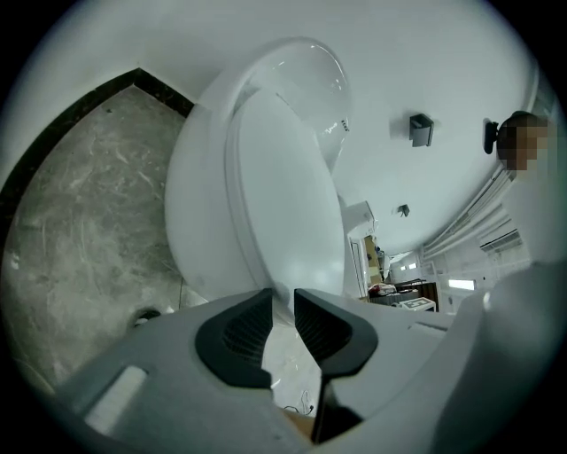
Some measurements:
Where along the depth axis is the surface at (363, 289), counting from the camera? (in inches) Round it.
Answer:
32 inches
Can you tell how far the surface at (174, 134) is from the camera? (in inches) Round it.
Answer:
17 inches
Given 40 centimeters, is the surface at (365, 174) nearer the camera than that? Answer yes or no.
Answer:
no
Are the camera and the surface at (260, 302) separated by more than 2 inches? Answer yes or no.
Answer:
yes
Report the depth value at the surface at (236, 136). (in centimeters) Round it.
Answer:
11 centimeters
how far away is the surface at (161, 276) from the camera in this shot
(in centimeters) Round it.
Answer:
28 centimeters
